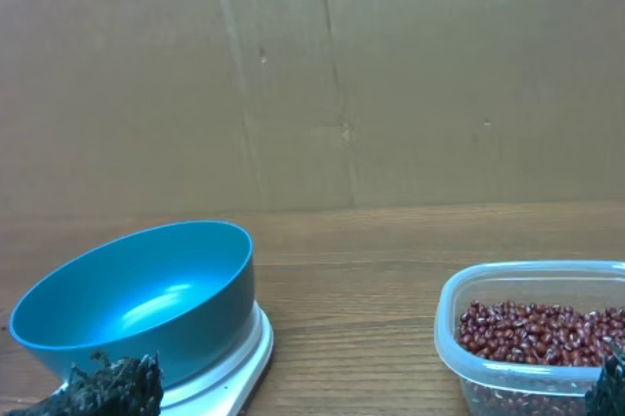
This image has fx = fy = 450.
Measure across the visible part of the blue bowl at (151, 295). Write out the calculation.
Actual span ≈ 16.3 cm
Opposite edges: (18, 304), (252, 304)
Apparent span = 252 − 18 = 234 px
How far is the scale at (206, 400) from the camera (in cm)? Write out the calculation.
Actual span ≈ 4.3 cm
Opposite edges: (189, 377), (241, 410)
Apparent span = √((241 − 189)² + (410 − 377)²) = 62 px
Distance from the camera = focal length × actual span / apparent span = 450 × 4.3 / 62 = 31.2 cm
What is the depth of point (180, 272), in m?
0.412
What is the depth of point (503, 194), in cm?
61.3
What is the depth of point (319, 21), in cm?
56.5
